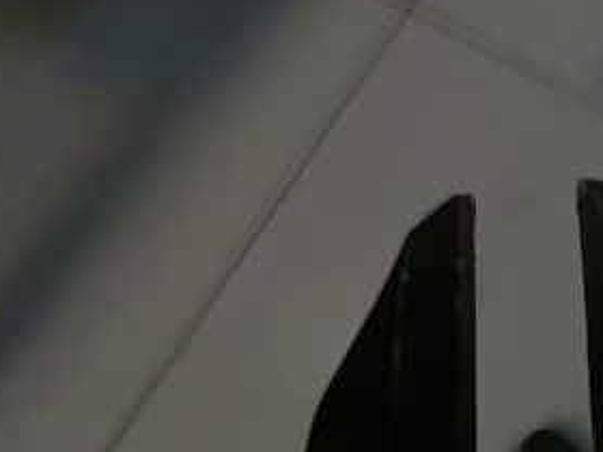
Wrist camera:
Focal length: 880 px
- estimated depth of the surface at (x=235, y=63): 32 inches
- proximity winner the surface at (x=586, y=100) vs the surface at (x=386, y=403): the surface at (x=386, y=403)
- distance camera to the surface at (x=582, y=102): 28 inches
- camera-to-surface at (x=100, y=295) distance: 31 inches
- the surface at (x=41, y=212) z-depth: 33 inches
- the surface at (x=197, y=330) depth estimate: 30 inches
